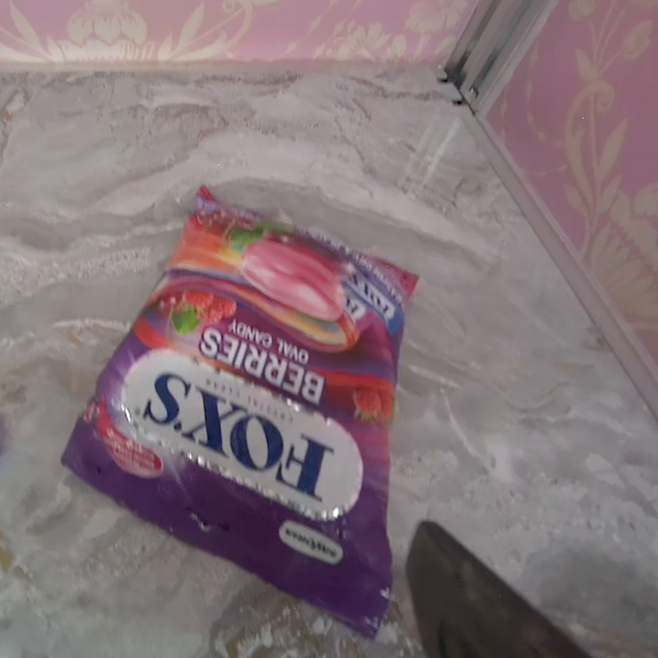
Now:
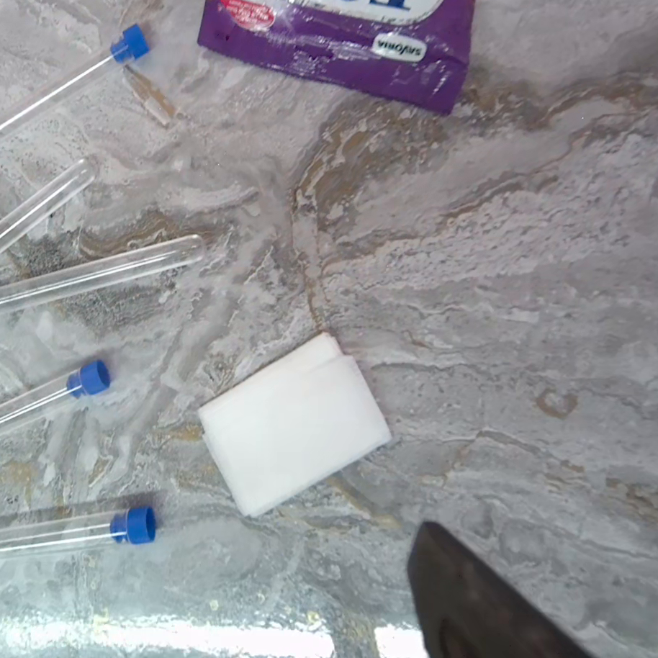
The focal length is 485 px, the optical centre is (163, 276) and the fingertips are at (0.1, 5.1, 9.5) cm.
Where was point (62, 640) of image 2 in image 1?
out of view
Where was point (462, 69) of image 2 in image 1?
[384, 584]
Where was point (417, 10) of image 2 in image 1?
[329, 502]
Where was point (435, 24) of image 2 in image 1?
[351, 524]
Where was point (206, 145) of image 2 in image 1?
[49, 634]
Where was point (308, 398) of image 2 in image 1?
out of view
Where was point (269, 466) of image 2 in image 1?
out of view
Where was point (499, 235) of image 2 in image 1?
out of view
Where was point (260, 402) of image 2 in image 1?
out of view
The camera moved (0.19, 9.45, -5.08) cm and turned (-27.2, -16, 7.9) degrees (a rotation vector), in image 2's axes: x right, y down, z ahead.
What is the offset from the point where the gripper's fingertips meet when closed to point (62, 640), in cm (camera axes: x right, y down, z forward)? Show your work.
Same point in image 1: out of view, so can't triangulate
Estimated depth ≈ 25.0 cm
Right of the camera ≈ -5.2 cm
Down from the camera ≈ 17.5 cm
Offset = (right, down, depth) - fingertips = (-5.2, 17.5, 25.0) - (0.1, 5.1, 9.5) = (-5.3, 12.4, 15.5) cm
Is that point where the fingertips would close? no
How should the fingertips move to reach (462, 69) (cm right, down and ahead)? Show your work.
Same point in image 1: (384, 584)
Lens distortion: small, but non-square pixels can throw off triangulation
Estimated depth ≈ 22.4 cm
Right of the camera ≈ 13.8 cm
Down from the camera ≈ -8.9 cm
Offset = (right, down, depth) - fingertips = (13.8, -8.9, 22.4) - (0.1, 5.1, 9.5) = (13.7, -14.0, 12.9) cm
Is that point where the fingertips would close? no
